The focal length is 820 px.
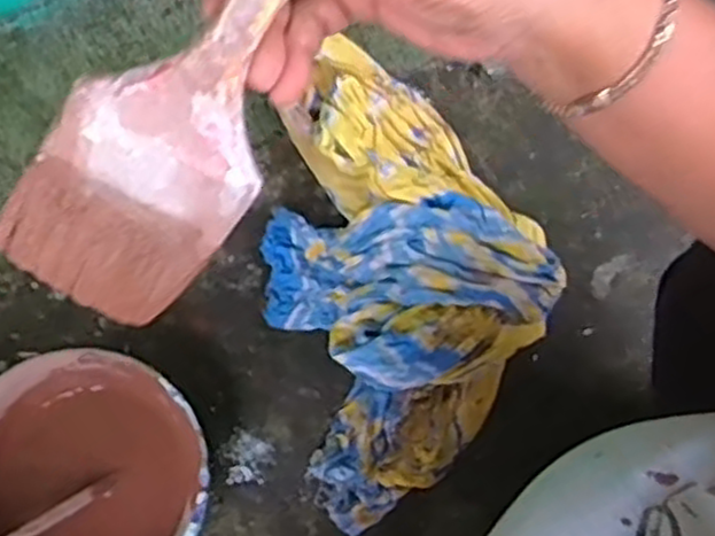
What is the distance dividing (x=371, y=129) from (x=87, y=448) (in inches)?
14.65

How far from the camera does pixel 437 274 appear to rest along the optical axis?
0.691m

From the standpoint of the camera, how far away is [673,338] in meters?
0.514

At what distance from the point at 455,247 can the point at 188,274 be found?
397 mm

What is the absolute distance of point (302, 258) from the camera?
755mm

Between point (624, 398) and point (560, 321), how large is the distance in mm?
89

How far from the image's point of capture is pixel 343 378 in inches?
29.19

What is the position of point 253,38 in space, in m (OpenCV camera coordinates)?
(-0.036, -0.079, 0.286)

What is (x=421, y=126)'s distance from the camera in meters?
0.782

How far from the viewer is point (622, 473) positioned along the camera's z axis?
0.315 m

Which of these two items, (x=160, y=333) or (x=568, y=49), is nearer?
(x=568, y=49)

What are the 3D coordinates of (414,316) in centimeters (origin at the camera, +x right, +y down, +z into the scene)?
(4.8, 4.0, 68.6)

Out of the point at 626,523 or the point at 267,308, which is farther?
the point at 267,308

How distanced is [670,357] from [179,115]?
36.1 centimetres

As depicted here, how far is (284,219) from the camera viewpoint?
0.759m

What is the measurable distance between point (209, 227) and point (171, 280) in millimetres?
29

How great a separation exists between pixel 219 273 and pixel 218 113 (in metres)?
0.489

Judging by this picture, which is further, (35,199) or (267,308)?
(267,308)

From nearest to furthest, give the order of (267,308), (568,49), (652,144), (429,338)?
(568,49) < (652,144) < (429,338) < (267,308)

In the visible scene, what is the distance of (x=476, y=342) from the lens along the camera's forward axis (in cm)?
69.3

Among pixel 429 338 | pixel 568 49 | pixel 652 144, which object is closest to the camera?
pixel 568 49

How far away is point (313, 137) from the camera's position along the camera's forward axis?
29.57 inches

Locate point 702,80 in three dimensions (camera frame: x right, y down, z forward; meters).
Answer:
(0.123, -0.067, 0.290)
